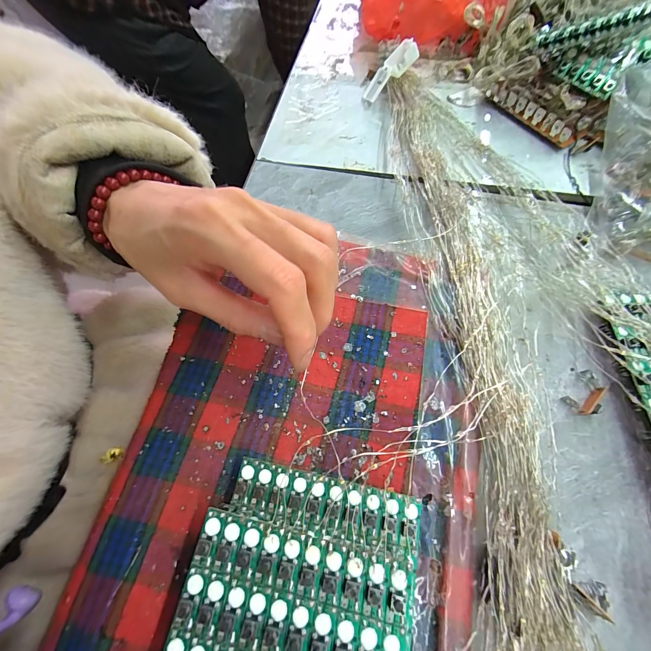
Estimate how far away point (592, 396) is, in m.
0.177
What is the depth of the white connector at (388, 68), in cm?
28.1
